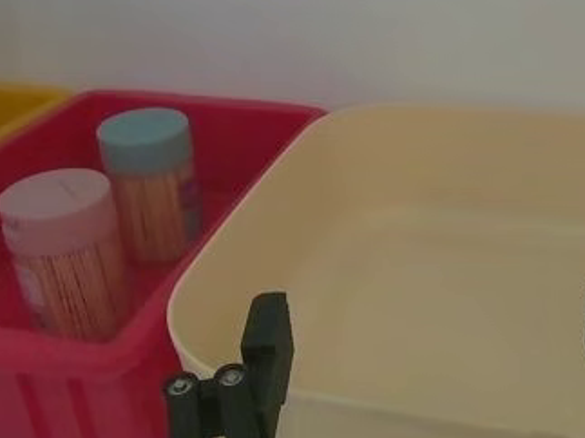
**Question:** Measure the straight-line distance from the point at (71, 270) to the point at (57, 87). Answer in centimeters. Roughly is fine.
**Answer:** 24 centimeters

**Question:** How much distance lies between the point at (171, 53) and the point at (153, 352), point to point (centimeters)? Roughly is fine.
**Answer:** 27 centimeters

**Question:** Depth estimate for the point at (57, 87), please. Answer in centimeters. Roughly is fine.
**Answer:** 54 centimeters

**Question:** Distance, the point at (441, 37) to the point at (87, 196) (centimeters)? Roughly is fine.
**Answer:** 22 centimeters

